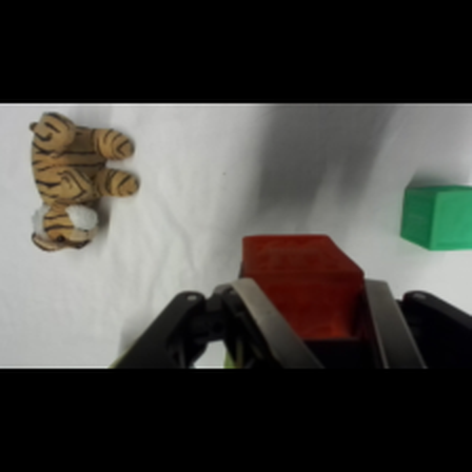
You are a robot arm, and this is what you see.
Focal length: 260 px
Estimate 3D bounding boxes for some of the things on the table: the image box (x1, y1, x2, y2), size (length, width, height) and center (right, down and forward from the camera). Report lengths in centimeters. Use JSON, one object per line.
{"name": "tiger plush toy", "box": [30, 114, 139, 251], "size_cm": [12.5, 8.0, 7.5], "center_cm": [-15.4, -4.8, 26.3]}

